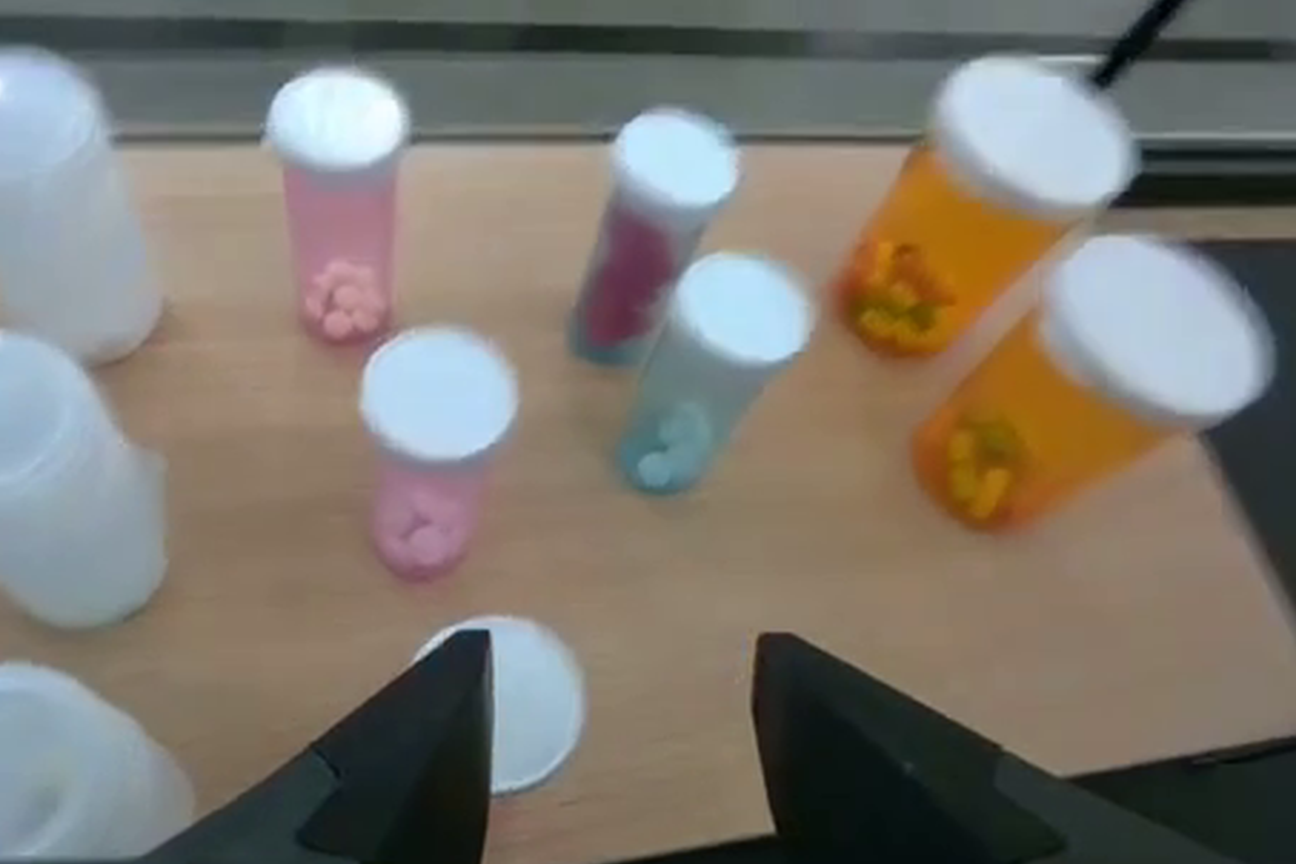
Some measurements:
<question>For a person standing opposite the camera and facing it, which side of the white cap at (1154, 333) is the pink bottle at (336, 113) on from their point of view, right or left? Format: JSON</question>
<answer>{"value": "right"}</answer>
<question>Going sideways from the right border of the picture to the white cap at (1154, 333), would the path cross the pink bottle at (336, 113)'s horizontal position? Format: JSON</question>
<answer>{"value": "no"}</answer>
